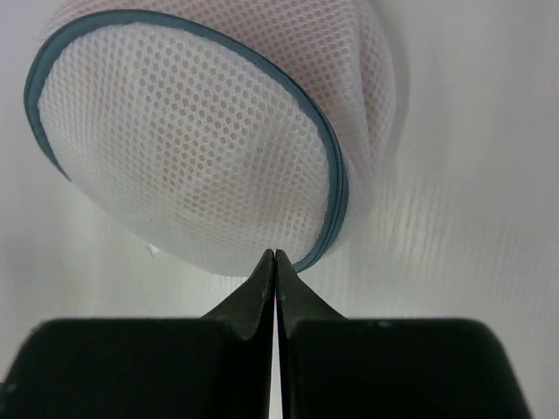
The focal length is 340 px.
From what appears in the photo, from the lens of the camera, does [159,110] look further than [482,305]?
No

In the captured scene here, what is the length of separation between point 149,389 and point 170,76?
0.14 m

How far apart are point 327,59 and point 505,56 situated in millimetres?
107

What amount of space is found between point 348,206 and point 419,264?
70mm

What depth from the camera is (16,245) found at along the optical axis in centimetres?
28.0

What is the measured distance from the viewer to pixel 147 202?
0.17 metres

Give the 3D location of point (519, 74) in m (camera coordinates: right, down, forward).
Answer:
(0.130, -0.073, 0.182)

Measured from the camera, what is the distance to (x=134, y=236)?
0.25 metres

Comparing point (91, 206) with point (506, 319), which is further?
point (91, 206)

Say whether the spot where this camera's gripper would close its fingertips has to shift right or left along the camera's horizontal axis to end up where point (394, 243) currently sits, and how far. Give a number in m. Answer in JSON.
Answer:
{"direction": "right", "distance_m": 0.073}

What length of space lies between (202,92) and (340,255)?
0.13m

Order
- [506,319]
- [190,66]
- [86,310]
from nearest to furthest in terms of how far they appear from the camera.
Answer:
[190,66] < [506,319] < [86,310]

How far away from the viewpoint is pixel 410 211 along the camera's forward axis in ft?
0.67

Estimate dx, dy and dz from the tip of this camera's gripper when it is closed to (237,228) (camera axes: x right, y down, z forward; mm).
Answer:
(-19, -12, 25)

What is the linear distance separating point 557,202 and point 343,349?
214 mm

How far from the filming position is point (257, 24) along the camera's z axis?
14.9 centimetres

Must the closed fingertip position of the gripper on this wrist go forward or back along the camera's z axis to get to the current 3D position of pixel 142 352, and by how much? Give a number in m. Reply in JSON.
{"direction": "back", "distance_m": 0.117}

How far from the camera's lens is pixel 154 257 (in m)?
0.25

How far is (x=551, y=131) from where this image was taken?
0.18 meters

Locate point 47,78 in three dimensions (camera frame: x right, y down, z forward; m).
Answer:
(-0.103, -0.059, 0.151)

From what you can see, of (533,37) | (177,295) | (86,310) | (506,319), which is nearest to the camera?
(533,37)

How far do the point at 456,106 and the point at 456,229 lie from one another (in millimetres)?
70

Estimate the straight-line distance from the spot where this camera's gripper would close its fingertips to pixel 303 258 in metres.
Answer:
0.04

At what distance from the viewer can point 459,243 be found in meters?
0.20

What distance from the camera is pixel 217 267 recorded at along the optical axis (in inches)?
7.92

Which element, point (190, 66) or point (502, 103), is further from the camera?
point (502, 103)

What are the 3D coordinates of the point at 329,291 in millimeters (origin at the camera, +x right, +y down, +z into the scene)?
(34, 53, 223)
